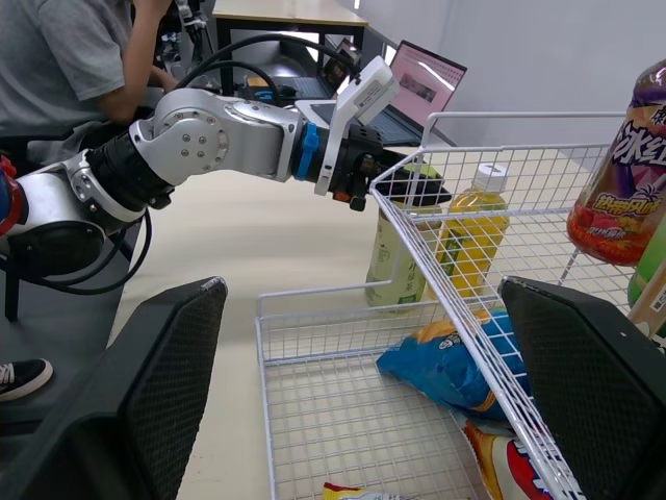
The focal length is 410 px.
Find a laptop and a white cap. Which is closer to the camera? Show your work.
Laptop: pixel (429, 77), depth ≈ 110.0 cm
White cap: pixel (491, 174), depth ≈ 34.9 cm
Compare the depths: 34.9 < 110.0
Closer: white cap
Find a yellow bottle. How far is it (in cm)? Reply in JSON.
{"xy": [470, 240], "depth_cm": 36.5}
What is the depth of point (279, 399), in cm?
32.7
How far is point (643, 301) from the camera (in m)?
0.220
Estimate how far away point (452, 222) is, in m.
0.350
